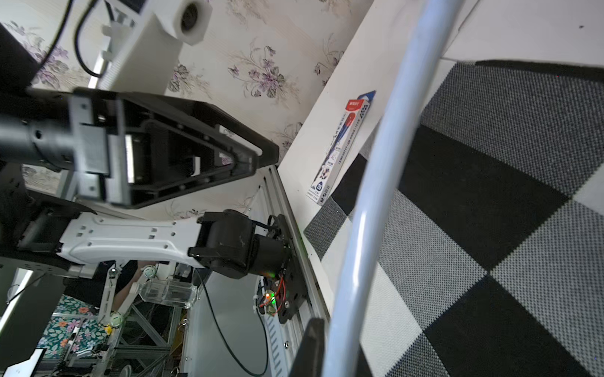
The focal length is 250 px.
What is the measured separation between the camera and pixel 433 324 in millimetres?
202

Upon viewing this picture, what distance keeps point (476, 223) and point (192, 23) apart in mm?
267

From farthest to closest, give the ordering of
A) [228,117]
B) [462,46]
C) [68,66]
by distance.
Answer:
1. [68,66]
2. [462,46]
3. [228,117]

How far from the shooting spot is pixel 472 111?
9.29 inches

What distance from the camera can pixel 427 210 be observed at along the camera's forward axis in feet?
0.800

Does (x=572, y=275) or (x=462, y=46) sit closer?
(x=572, y=275)

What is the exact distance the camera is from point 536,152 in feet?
0.587

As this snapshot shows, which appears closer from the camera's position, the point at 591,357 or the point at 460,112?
the point at 591,357

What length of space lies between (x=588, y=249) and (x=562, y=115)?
0.315 feet

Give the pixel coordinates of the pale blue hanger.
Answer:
[383, 160]

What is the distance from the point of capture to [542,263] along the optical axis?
0.507ft

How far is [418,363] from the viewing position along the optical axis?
202 mm

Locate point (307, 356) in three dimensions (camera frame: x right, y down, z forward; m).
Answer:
(0.002, 0.046, 0.073)

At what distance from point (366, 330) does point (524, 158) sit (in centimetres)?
20.8

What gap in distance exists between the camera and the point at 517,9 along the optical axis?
0.790ft

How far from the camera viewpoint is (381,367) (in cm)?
22.9

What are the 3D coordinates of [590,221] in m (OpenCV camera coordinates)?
(0.183, 0.020, 0.141)

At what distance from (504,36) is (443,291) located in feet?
0.826
